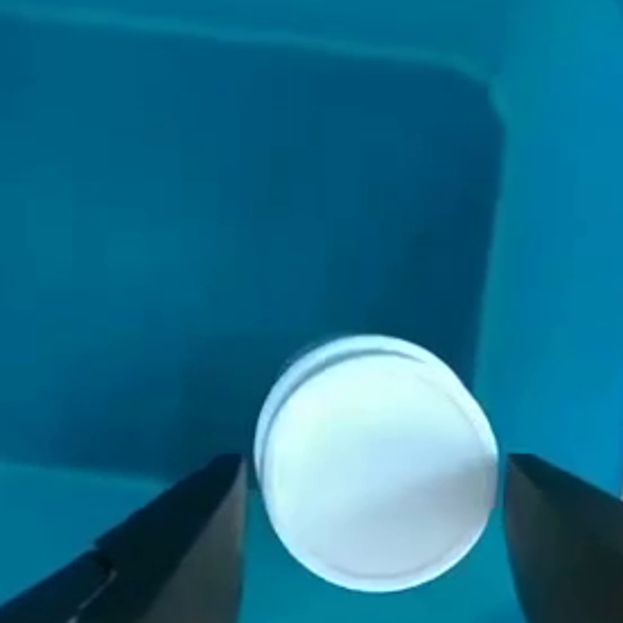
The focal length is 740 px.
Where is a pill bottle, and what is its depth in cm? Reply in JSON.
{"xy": [375, 463], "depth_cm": 10.3}
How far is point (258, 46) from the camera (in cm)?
17.4
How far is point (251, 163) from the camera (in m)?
0.176
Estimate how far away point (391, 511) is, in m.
0.103
